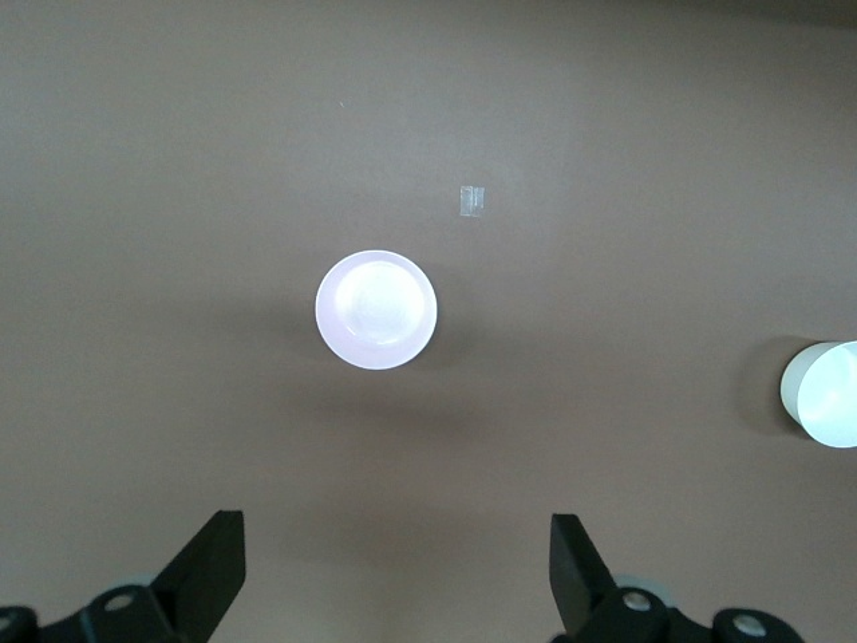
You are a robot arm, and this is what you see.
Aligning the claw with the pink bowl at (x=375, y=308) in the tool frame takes 5 cm left and 5 cm up.
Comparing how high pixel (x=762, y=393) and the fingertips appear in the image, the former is higher.
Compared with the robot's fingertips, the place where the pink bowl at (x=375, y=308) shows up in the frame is higher.
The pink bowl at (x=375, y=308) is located 42 cm from the end effector's fingertips.
